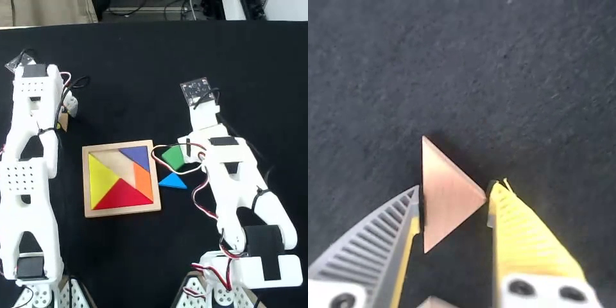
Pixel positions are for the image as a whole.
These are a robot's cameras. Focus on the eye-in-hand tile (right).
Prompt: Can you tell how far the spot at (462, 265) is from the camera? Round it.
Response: 0.14m.

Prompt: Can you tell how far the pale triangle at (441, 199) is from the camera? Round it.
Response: 0.12m.

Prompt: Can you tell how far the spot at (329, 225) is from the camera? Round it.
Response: 0.13m.

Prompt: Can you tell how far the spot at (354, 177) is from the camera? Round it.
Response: 0.12m.

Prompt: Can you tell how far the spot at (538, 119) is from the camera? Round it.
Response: 0.12m.

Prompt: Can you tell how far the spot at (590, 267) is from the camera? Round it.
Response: 0.15m.

